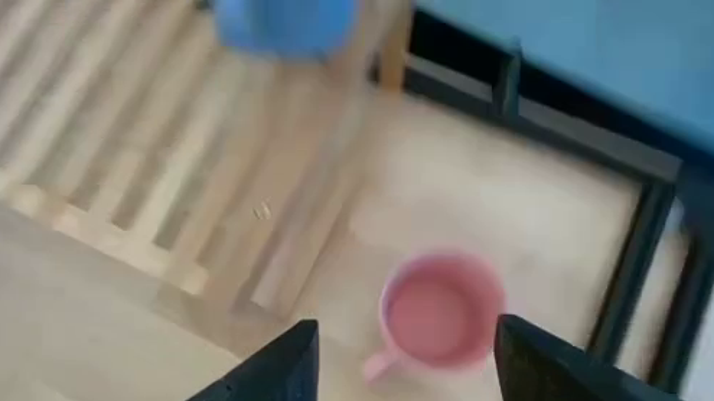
Your fingertips get to the slatted wooden rack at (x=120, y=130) if you move the hand 0.15 m to the left, 0.03 m up and 0.17 m forward.
Along the gripper's pointing direction, the pink mug lies ahead of the fingertips by 0.26 m.
From the hand's current position, the dark frame bar is to the right.
